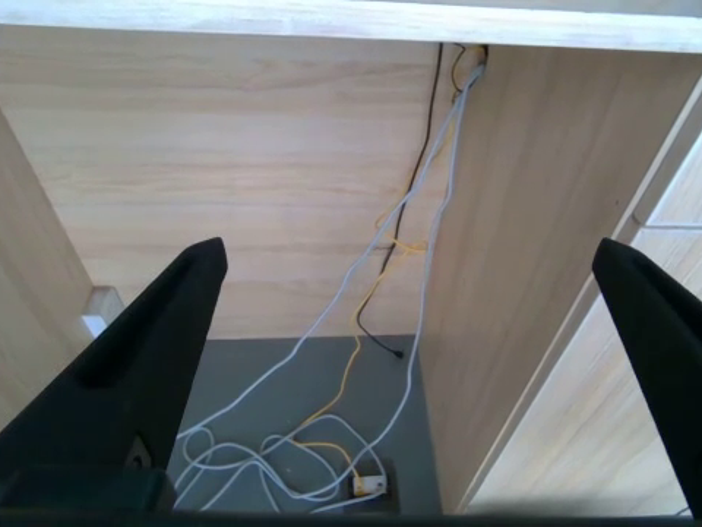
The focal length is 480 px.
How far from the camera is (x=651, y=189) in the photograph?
1.185ft

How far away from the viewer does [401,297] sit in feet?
3.731

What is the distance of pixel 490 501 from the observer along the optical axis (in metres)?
0.785

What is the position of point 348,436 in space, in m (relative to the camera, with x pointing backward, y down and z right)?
(-1.083, 0.393, -0.006)

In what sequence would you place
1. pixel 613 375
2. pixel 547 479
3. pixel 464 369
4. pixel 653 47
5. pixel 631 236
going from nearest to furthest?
pixel 653 47 < pixel 631 236 < pixel 613 375 < pixel 547 479 < pixel 464 369

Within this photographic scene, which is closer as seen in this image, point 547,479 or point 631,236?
point 631,236

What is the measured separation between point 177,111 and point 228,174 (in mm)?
137

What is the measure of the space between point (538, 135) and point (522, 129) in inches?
1.87

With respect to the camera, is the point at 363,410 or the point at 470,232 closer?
the point at 470,232

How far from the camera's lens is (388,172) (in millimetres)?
892

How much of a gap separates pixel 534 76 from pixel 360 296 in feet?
2.251

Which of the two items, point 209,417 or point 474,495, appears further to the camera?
point 209,417

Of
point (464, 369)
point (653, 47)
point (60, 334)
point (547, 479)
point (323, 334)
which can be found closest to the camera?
point (653, 47)

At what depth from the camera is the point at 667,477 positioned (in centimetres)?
73.5

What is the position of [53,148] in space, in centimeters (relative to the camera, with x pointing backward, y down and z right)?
(-85.6, -19.4, -50.6)

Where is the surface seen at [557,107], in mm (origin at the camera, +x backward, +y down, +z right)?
(-490, -158, 211)

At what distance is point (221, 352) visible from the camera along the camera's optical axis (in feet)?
3.974

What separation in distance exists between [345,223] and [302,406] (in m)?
0.447

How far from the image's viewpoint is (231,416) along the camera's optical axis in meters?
1.113

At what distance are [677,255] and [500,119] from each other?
29.9 cm

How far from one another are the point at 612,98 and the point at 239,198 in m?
0.690

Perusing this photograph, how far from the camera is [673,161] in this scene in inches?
13.50

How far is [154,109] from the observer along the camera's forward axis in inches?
31.87
